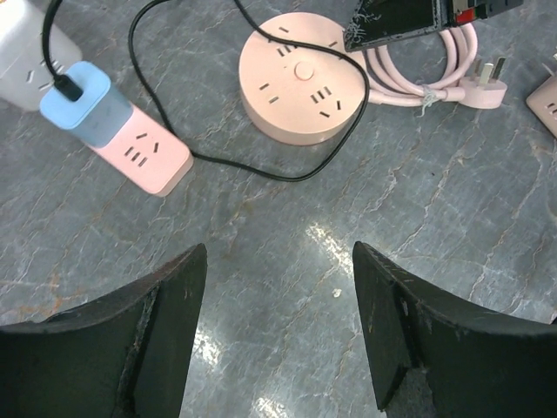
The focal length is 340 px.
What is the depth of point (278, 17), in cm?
26.6
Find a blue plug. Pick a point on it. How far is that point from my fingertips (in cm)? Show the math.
Where the fingertips would meet: pixel (279, 253), depth ≈ 14.9 cm
Blue plug: pixel (99, 113), depth ≈ 21.4 cm
Ahead = object depth − fingertip depth = 21.4 − 14.9 = 6.5 cm
Right of the fingertips ≈ -11.5 cm
Down from the fingertips ≈ -8.0 cm
Distance = √(ahead² + right² + down²) = √(6.5² + (-11.5)² + (-8.0)²) = 15.4 cm
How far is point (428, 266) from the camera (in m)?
0.283
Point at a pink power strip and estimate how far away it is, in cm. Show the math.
Position in the image: (144, 151)
Edge pixels: (118, 131), (179, 179)
Size in the image = √((179 − 118)² + (179 − 131)²) = 78 px
Real size ≈ 5.4 cm
Distance from the camera = focal length × real size ÷ size in the image = 340 × 5.4 ÷ 78 = 23.5 cm
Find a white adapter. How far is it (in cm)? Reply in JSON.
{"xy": [26, 80], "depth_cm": 21.4}
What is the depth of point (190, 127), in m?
0.279
